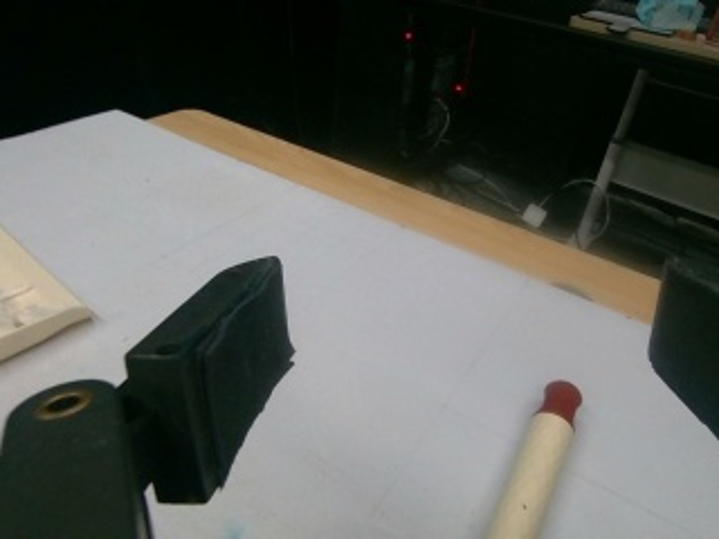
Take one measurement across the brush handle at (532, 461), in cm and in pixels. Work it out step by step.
Real size: about 2.0 cm
Edge pixels: (517, 456), (557, 470)
Apparent size = sqrt((557 - 517)^2 + (470 - 456)^2) = 42 px
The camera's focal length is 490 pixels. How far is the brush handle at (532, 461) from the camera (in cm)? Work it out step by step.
Depth = focal length * real size / apparent size = 490 * 2.0 / 42 = 23.3 cm
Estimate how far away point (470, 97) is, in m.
1.911
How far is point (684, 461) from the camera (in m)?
0.272
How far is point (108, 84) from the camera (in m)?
1.193
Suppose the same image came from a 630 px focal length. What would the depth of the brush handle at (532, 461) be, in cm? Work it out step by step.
Depth = focal length * real size / apparent size = 630 * 2.0 / 42 = 30.0 cm
